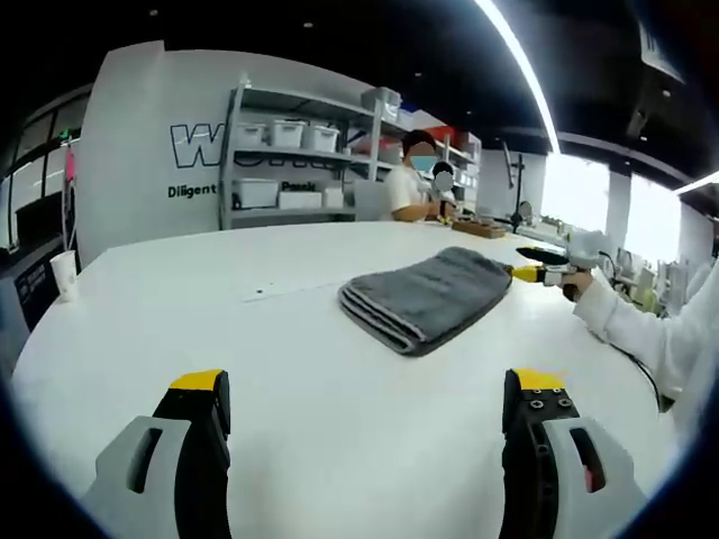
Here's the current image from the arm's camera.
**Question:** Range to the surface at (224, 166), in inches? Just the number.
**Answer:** 76

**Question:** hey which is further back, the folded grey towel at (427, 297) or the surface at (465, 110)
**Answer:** surface at (465, 110)

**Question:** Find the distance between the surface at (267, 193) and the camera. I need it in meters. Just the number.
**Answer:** 2.06

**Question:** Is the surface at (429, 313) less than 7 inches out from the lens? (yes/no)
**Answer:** no

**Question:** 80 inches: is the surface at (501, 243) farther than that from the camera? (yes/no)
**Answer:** no

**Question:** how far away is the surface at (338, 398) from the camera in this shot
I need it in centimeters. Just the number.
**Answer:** 17

